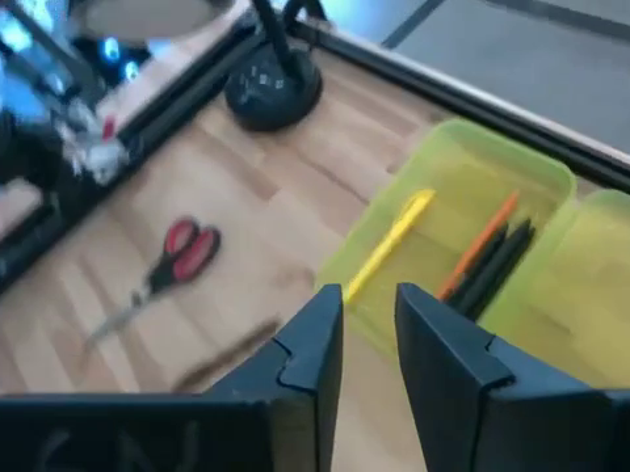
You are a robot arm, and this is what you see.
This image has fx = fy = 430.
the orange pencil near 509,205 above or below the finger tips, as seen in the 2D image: Above.
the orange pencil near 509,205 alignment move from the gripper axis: Right 0.146 metres, then down 0.056 metres.
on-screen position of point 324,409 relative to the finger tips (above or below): Below.
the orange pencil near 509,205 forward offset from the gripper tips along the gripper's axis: 0.276 metres.
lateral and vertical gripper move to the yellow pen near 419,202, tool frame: Right 0.068 metres, then down 0.061 metres.
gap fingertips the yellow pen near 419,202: 0.313 metres.
